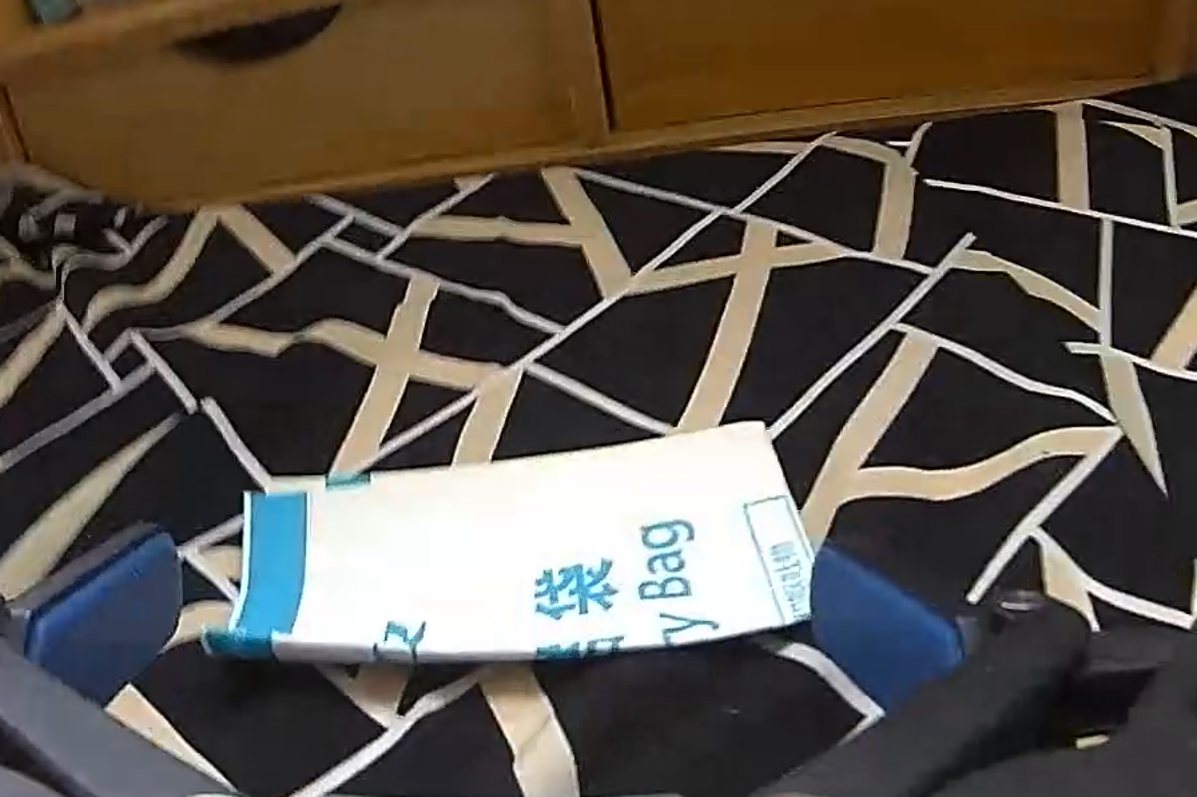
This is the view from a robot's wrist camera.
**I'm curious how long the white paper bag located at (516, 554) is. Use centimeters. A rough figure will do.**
11

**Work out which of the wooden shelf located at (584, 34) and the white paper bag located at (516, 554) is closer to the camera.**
white paper bag

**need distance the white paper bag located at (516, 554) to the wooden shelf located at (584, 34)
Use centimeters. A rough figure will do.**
21

